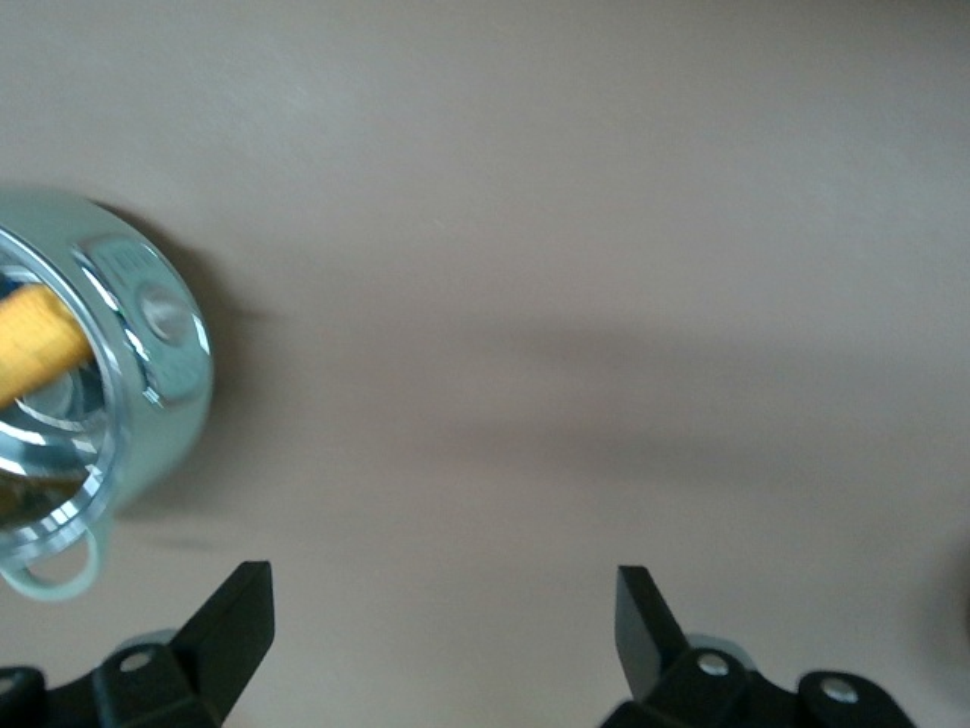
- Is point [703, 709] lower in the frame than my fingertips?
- Yes
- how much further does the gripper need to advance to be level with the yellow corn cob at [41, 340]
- 24.9 centimeters
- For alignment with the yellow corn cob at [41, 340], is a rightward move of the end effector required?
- No
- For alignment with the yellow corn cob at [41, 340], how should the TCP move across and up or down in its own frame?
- Left 29.7 centimeters, up 5.0 centimeters
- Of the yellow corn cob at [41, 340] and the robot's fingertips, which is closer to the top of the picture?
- The yellow corn cob at [41, 340]
